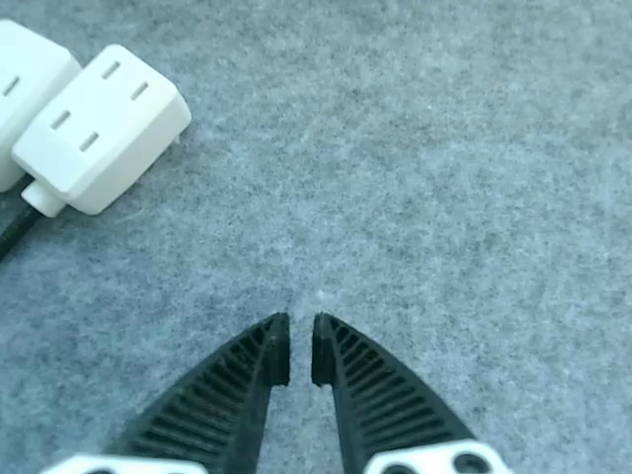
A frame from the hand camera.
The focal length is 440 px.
please estimate depth for the spot at pixel <485, 424>
Reply in plain English.
The distance between the camera and the spot at pixel <485, 424> comes out to 5.2 in.
please estimate depth for the spot at pixel <126, 174>
Reply in plain English.
The distance between the camera and the spot at pixel <126, 174> comes out to 5.5 in.
please estimate depth for the spot at pixel <102, 27>
Reply in plain English.
The distance between the camera and the spot at pixel <102, 27> comes out to 6.4 in.
please estimate depth for the spot at pixel <455, 369>
Reply in plain English.
The distance between the camera and the spot at pixel <455, 369> comes out to 5.4 in.
please estimate depth for the spot at pixel <140, 138>
Reply in plain English.
The distance between the camera and the spot at pixel <140, 138> comes out to 5.4 in.
please estimate depth for the spot at pixel <172, 100>
Reply in plain English.
The distance between the camera and the spot at pixel <172, 100> comes out to 5.4 in.
